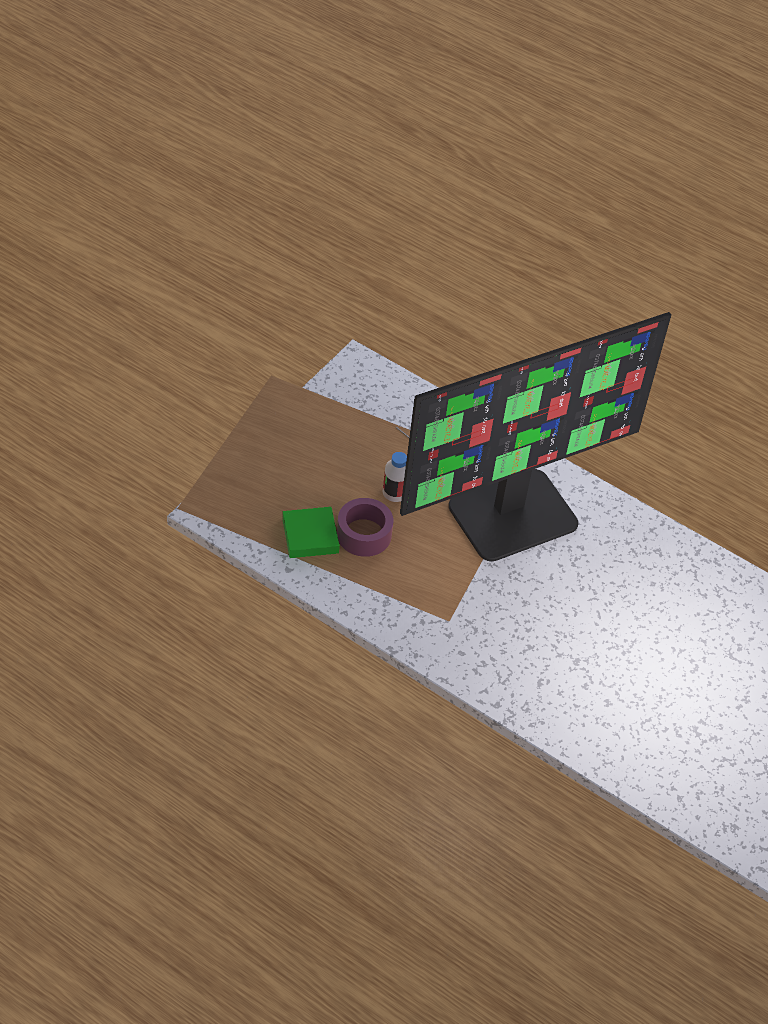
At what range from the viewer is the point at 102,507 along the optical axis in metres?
4.573

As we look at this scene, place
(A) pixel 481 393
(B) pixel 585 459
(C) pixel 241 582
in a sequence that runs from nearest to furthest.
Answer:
(A) pixel 481 393
(C) pixel 241 582
(B) pixel 585 459

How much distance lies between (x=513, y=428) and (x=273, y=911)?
1.330m

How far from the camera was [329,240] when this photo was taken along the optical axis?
527.1 centimetres

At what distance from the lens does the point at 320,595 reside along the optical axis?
10.835 ft

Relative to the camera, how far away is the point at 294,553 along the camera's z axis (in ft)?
10.963

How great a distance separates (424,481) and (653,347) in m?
0.490

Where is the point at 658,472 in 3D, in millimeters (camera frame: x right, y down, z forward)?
(747, -108, 4788)

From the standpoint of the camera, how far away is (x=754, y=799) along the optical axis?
3094mm

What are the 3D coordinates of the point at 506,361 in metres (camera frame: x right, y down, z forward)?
(0.349, -0.429, 5.009)

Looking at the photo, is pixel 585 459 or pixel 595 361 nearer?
pixel 595 361

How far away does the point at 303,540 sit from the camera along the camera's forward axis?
3349 mm

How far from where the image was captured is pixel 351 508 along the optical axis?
337.9 centimetres

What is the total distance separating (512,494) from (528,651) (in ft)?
1.081

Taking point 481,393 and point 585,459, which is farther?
point 585,459

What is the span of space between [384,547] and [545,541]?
316mm

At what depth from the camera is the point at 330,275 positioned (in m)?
5.177
